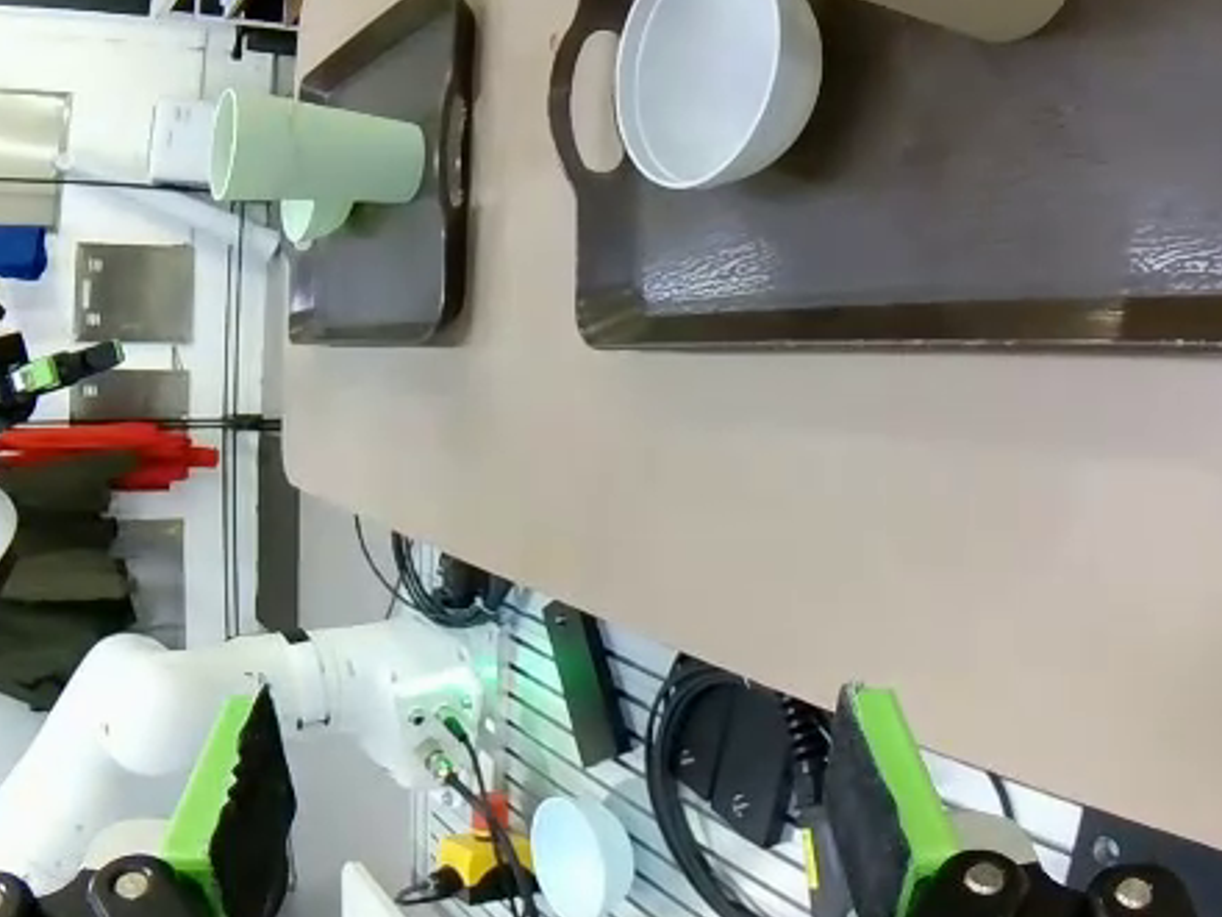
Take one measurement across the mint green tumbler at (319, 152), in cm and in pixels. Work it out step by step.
Real size: about 7.4 cm
Edges: (318, 201), (320, 106)
Size in the image = sqrt((320 - 318)^2 + (201 - 106)^2) = 95 px
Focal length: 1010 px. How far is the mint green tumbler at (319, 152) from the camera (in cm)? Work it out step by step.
Distance = focal length * real size / size in the image = 1010 * 7.4 / 95 = 78.7 cm
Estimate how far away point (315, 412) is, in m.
1.04
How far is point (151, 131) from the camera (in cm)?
376.7
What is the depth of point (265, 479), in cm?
435.1
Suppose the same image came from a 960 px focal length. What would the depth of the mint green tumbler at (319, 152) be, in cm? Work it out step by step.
Distance = focal length * real size / size in the image = 960 * 7.4 / 95 = 74.8 cm
